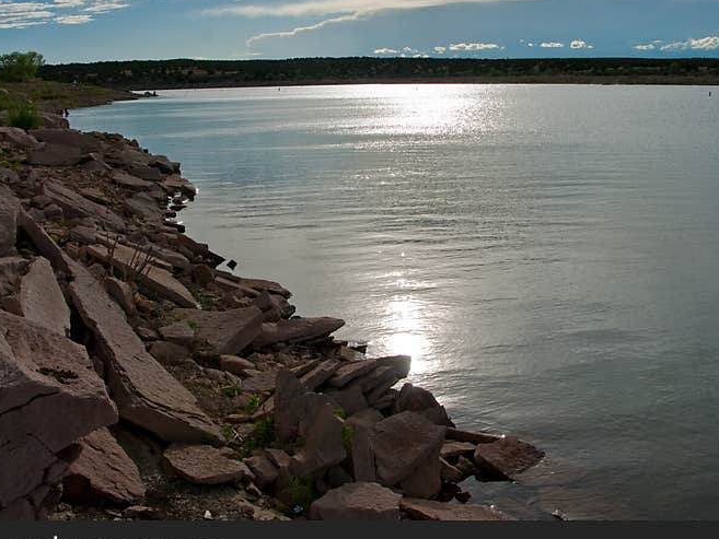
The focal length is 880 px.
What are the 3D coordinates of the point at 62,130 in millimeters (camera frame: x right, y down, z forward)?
(-8365, -3923, 24864)

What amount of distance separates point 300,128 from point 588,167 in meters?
30.4

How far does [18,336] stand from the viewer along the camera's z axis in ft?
21.3

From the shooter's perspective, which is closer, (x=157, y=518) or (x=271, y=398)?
(x=157, y=518)

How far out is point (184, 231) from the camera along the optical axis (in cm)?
2141

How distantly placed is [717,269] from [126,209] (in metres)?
12.5

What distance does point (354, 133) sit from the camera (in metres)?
55.8

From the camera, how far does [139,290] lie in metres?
11.5

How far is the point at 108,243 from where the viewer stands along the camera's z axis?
12.5 m

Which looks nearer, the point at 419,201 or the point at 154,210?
the point at 154,210

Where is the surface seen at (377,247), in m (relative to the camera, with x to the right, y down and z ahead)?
(0.37, -0.47, 18.77)

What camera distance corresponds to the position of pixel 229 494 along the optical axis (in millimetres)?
6914

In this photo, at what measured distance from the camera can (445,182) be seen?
99.7 ft

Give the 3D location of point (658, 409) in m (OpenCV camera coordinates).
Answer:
(3.36, 1.57, 9.96)

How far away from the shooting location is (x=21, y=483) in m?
5.54

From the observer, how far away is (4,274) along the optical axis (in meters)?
8.26

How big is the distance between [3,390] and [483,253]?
13515mm

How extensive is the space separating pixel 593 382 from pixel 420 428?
3.52 metres

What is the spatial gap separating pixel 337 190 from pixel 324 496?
21790 mm

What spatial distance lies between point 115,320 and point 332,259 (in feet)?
29.6
